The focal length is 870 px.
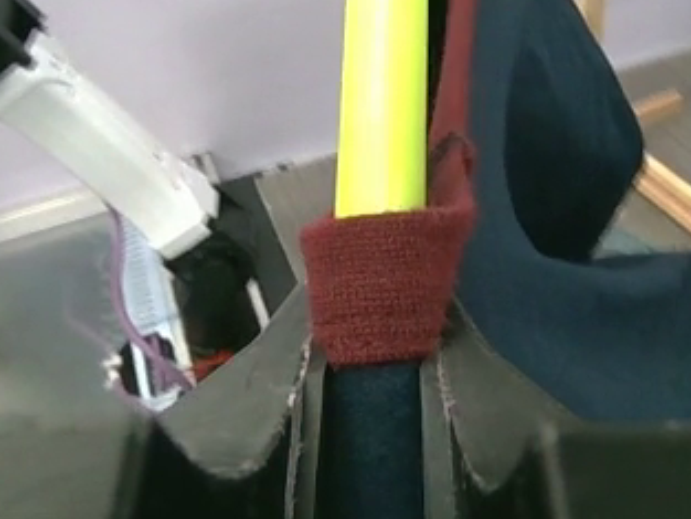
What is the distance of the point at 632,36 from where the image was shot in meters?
1.146

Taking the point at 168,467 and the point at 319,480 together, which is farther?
the point at 319,480

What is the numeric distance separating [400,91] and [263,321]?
733 mm

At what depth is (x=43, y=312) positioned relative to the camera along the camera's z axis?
35.03 inches

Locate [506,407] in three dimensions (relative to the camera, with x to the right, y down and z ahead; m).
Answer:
(0.016, 0.015, 0.086)

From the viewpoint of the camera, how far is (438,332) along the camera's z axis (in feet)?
0.359

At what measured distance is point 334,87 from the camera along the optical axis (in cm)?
105.2

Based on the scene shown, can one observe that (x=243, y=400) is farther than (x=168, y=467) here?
Yes

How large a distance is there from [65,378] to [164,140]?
0.329 m

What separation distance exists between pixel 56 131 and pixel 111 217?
1.175 feet

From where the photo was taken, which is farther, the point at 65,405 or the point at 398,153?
the point at 65,405

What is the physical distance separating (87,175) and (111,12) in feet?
1.038

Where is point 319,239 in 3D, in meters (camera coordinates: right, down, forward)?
(-0.003, -0.003, 0.111)

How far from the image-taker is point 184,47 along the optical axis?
962 mm

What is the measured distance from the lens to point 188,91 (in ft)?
3.270

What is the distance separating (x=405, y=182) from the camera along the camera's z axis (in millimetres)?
116

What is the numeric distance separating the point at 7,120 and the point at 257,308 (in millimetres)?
305

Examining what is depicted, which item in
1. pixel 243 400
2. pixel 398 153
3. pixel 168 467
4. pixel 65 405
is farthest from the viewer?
pixel 65 405

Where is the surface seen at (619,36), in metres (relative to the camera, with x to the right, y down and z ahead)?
(0.374, -0.304, 1.139)

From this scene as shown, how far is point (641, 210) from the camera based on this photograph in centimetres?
87.3

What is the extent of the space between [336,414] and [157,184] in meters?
0.601

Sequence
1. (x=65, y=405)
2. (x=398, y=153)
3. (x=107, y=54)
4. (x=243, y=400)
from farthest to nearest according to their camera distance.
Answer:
1. (x=107, y=54)
2. (x=65, y=405)
3. (x=398, y=153)
4. (x=243, y=400)

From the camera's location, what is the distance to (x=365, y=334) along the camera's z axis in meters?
0.107
